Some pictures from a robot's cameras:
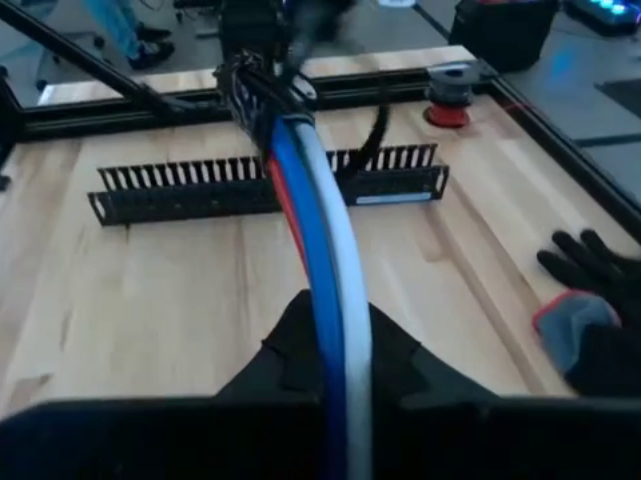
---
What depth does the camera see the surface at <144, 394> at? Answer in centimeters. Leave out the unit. 34.0
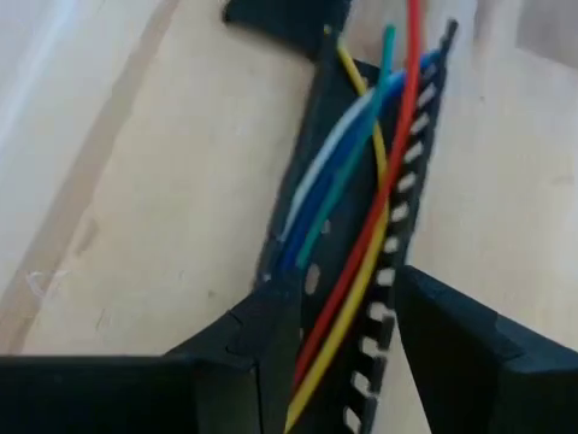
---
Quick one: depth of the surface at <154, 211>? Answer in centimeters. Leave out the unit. 16.8
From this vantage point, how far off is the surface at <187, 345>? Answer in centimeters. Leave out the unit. 6.5
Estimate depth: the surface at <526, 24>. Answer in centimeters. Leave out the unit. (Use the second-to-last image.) 249.7
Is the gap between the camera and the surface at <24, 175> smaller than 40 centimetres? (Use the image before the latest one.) no
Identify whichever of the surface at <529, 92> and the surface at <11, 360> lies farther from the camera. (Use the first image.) surface at <529, 92>
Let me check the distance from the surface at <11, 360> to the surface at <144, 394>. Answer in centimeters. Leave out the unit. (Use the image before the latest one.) 12.9
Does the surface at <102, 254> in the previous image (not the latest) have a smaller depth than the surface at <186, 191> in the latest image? no
